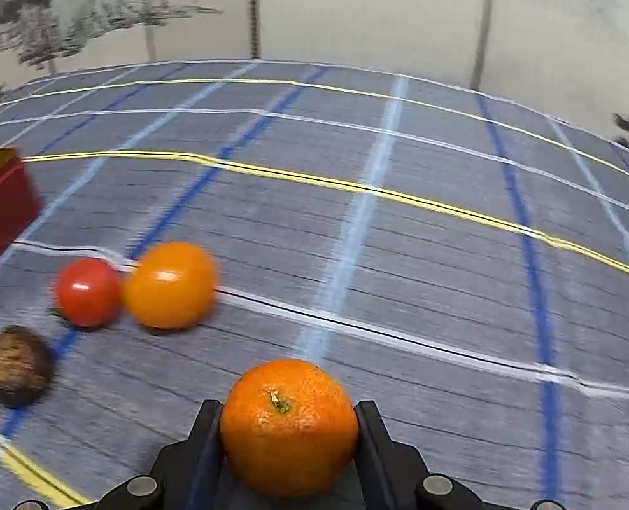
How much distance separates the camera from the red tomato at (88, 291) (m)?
It's 0.139 m away.
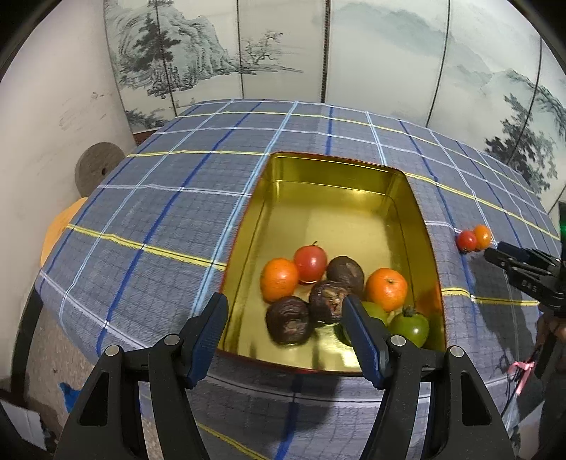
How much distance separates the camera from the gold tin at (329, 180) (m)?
It's 0.282 m away.
